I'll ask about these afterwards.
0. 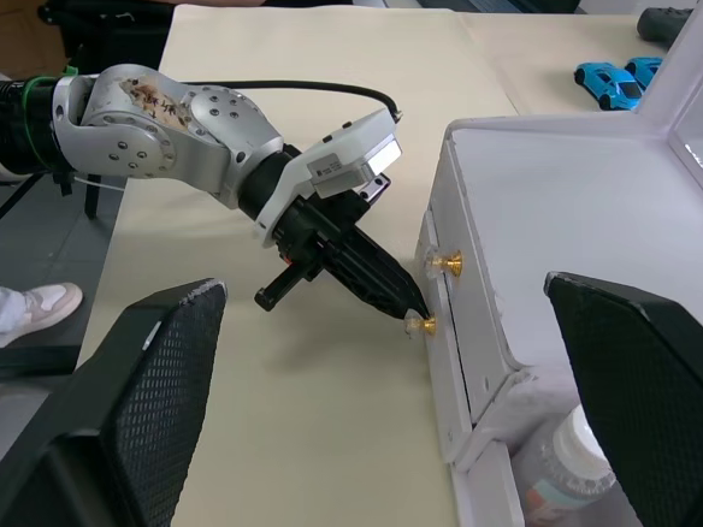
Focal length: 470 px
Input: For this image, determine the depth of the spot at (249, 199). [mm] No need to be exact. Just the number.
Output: 283
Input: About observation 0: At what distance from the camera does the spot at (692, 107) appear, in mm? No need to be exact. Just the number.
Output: 246
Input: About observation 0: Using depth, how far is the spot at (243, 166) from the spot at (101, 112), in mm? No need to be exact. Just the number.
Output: 83
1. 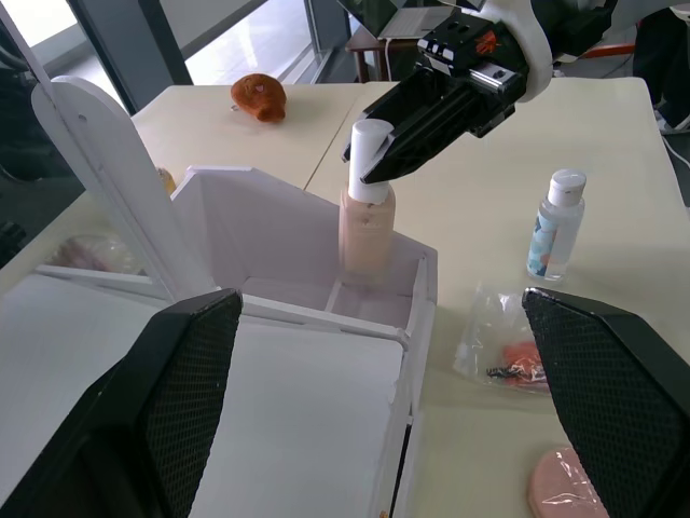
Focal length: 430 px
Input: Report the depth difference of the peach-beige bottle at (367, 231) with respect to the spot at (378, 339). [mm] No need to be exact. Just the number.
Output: 64
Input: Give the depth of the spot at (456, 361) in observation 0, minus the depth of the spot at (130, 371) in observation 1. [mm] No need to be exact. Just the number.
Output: 176
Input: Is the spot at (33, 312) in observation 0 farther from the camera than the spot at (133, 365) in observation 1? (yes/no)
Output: yes
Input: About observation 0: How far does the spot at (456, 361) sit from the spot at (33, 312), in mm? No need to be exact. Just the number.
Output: 1151
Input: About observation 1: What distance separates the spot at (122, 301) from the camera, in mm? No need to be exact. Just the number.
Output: 193
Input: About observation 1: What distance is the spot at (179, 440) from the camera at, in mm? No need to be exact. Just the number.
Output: 66
